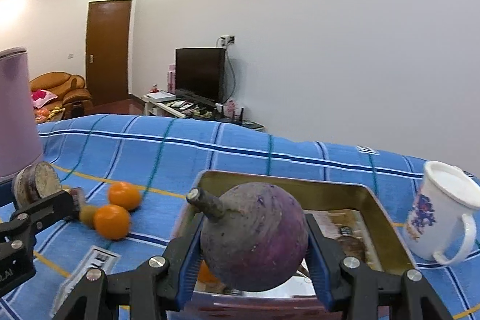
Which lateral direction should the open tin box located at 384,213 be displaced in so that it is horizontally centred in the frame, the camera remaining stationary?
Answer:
left
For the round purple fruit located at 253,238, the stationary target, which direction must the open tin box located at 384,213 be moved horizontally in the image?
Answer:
left
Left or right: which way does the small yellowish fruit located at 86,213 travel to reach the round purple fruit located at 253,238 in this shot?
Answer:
right
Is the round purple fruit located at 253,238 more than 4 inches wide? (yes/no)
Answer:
no
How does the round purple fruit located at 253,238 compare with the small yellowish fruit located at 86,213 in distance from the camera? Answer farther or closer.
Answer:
closer
